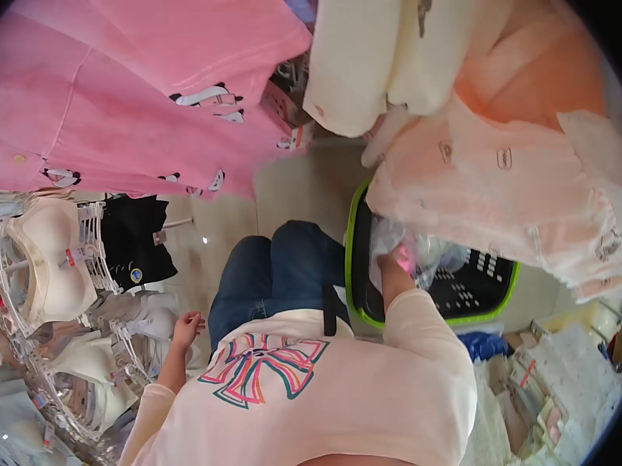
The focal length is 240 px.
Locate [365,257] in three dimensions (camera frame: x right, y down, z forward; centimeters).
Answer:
(12.3, 5.5, 53.0)

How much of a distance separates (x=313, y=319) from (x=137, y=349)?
0.773 meters

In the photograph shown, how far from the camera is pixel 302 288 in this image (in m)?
0.498

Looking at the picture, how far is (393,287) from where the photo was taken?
456mm

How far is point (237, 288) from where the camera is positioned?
0.525 m

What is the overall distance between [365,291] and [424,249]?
0.315 m

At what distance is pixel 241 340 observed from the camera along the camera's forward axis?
313 mm

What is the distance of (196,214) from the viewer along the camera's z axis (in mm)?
1070

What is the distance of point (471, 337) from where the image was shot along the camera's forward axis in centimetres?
84.6

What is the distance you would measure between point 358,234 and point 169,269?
0.655 meters

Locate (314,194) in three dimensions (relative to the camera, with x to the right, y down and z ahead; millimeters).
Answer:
(15, -155, 942)

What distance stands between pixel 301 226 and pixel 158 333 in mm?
617

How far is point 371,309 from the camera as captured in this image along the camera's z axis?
0.561 metres

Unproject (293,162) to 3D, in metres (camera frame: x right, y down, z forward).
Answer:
(-0.065, -0.273, 0.891)

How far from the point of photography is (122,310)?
0.657m

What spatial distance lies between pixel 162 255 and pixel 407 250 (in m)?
0.816

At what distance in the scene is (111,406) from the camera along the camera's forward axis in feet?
1.190

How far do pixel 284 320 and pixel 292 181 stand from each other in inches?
24.71

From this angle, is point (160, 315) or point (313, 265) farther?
point (160, 315)
